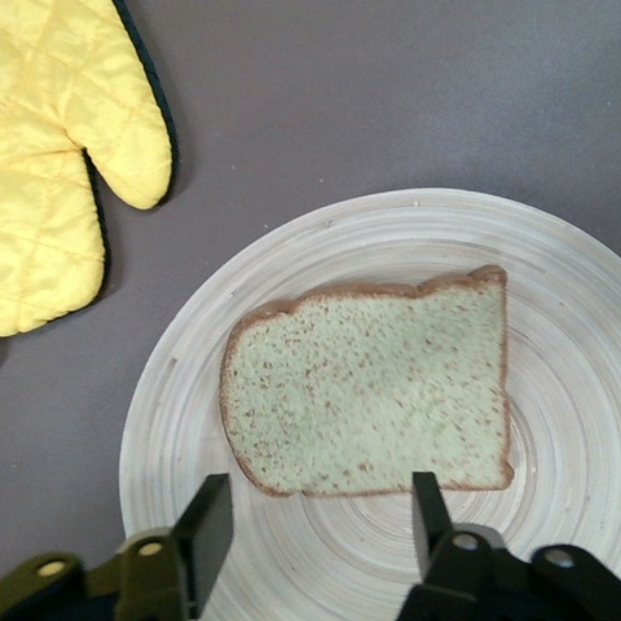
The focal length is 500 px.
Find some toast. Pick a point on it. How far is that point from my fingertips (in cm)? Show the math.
Where the fingertips would meet: pixel (320, 494), depth ≈ 16.4 cm
Toast: pixel (370, 403), depth ≈ 25.7 cm
Forward = object depth - fingertip depth = 25.7 - 16.4 = 9.3 cm
Right of the fingertips ≈ 2.0 cm
Down from the fingertips ≈ -1.3 cm
Straight-line distance = √(forward² + right² + down²) = √(9.3² + 2.0² + (-1.3)²) = 9.6 cm
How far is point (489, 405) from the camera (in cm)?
25.7
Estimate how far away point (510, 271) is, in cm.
25.6
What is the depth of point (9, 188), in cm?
26.2
